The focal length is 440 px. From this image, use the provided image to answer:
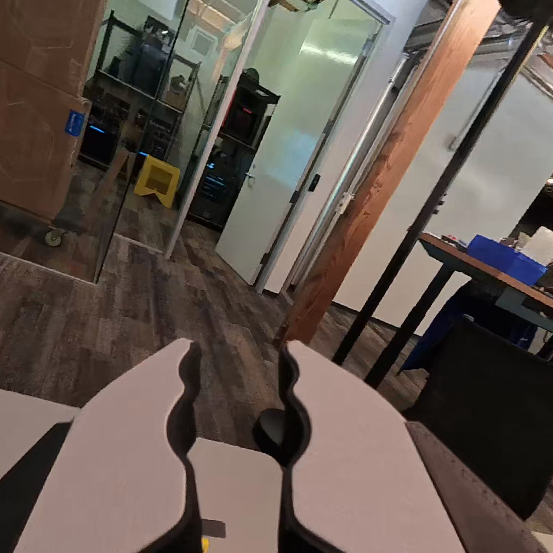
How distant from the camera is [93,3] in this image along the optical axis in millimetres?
2643

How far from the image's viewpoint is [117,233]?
4.022 meters

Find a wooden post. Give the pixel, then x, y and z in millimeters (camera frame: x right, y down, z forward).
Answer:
[420, 115], at (803, -849, 2869)

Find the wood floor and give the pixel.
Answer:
(72, 314)

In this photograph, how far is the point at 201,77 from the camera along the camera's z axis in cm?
533.9

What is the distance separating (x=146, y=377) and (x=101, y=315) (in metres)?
2.488

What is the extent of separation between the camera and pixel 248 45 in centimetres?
374.0

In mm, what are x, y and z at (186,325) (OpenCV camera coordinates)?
(-599, 360, 2818)

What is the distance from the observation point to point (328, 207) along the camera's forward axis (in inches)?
191.17

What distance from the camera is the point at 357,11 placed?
4.294 m

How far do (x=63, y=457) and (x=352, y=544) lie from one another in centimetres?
5.5

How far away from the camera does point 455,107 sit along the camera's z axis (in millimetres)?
5010

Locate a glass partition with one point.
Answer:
(175, 41)

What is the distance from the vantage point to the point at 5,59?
8.435ft

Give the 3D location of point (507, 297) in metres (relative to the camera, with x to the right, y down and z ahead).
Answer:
(1.044, 0.139, 2.128)
